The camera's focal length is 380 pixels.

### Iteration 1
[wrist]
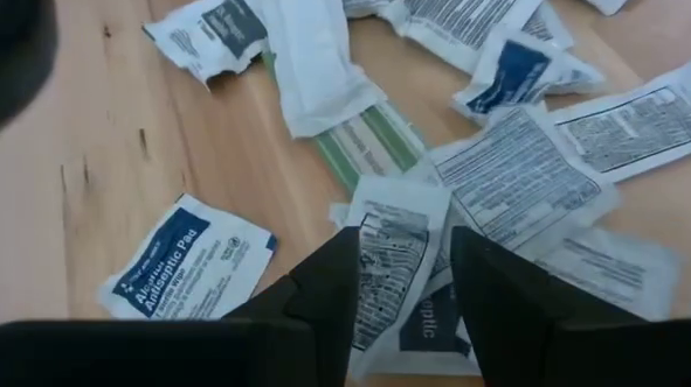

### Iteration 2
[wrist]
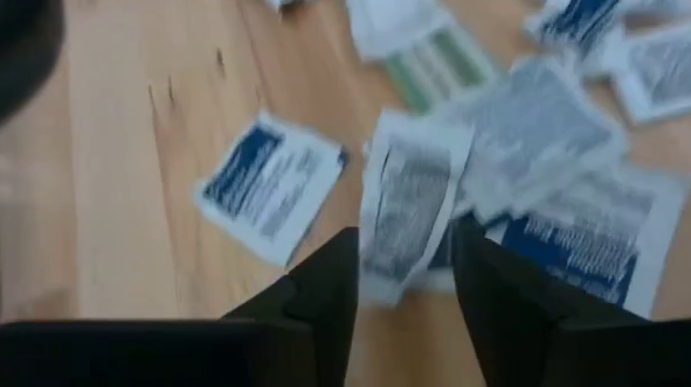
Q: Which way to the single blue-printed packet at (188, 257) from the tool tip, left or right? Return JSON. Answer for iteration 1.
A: {"result": "left"}

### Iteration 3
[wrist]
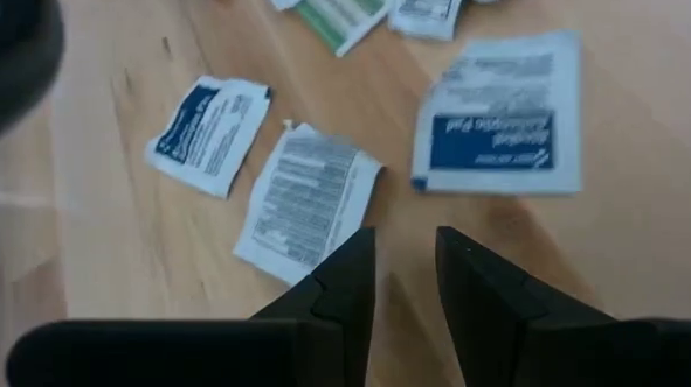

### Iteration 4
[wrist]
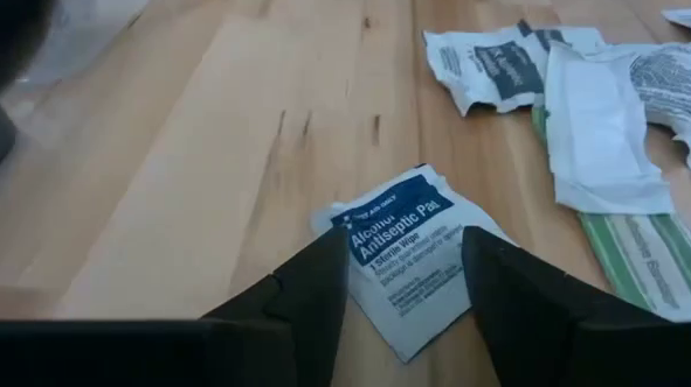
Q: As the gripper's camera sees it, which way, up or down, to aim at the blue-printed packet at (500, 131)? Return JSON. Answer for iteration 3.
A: {"result": "up"}
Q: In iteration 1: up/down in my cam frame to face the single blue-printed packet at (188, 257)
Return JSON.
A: {"result": "down"}
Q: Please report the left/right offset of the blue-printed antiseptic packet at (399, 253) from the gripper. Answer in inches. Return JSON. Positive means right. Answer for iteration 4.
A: {"right_in": -0.1}
